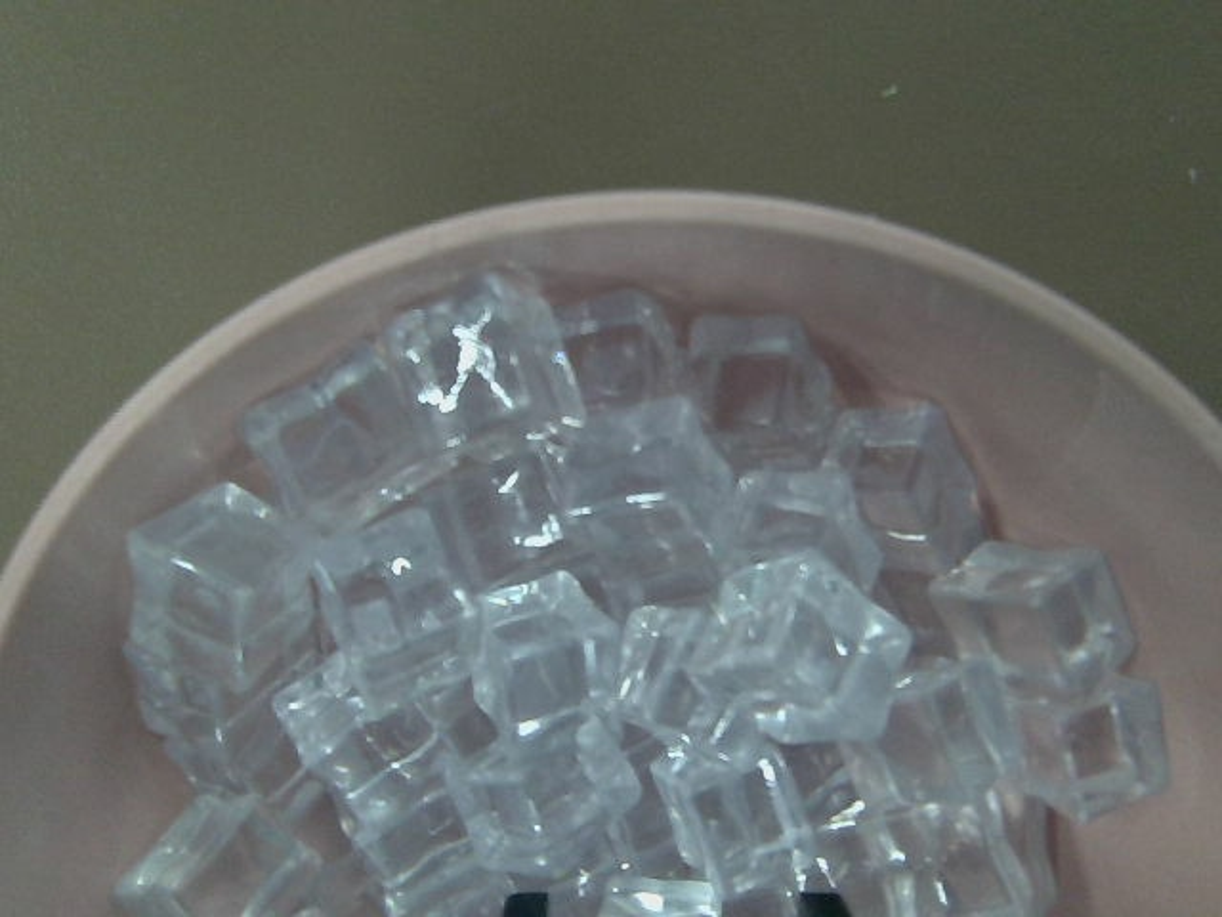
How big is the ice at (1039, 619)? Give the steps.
Actual size ≈ 2.9 cm
Edges: (998, 542), (1080, 694)
Size in the image = √((1080 - 998)² + (694 - 542)²) = 173 px
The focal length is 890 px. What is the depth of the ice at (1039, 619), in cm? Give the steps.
Depth = focal length · actual size / size in the image = 890 · 2.9 / 173 = 14.9 cm
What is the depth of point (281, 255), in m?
0.205
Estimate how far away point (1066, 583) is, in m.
0.151
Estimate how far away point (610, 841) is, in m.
0.156
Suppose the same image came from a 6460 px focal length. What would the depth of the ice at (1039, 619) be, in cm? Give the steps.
Depth = focal length · actual size / size in the image = 6460 · 2.9 / 173 = 108.3 cm
